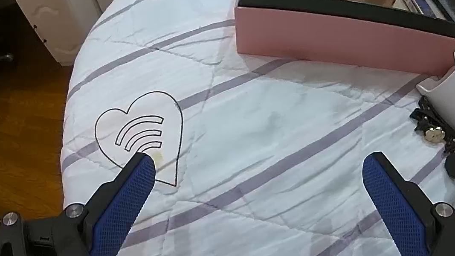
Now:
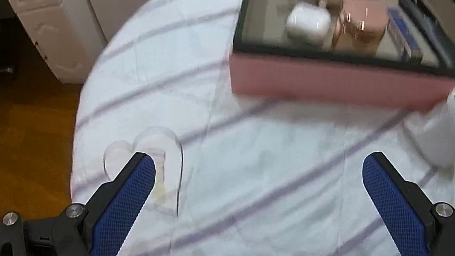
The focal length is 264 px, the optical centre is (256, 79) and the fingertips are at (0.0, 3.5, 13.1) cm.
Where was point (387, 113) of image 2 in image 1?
[402, 77]
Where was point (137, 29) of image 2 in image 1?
out of view
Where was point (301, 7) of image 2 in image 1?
out of view
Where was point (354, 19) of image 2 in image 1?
out of view
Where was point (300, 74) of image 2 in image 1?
[312, 29]
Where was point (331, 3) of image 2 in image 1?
out of view
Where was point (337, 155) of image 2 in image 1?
[353, 119]
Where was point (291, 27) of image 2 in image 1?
out of view
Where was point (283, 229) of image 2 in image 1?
[296, 202]
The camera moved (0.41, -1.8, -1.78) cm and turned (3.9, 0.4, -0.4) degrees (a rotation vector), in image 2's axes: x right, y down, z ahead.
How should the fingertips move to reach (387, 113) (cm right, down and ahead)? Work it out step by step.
Same point in image 1: (402, 77)
Lens distortion: too large to triangulate
Depth ≈ 21.4 cm
Right of the camera ≈ 11.8 cm
Down from the camera ≈ 3.0 cm
From the fingertips = (right, down, depth) - fingertips = (11.8, 3.0, 21.4) - (0.0, 3.5, 13.1) = (11.8, -0.5, 8.3) cm
Would closing now pinch that exact spot? no
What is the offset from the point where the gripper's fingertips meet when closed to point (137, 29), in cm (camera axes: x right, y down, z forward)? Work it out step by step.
Same point in image 1: out of view, so can't triangulate
Depth ≈ 26.9 cm
Right of the camera ≈ -13.3 cm
Down from the camera ≈ -5.7 cm
From the fingertips = (right, down, depth) - fingertips = (-13.3, -5.7, 26.9) - (0.0, 3.5, 13.1) = (-13.3, -9.2, 13.8) cm
Would closing now pinch that exact spot? no
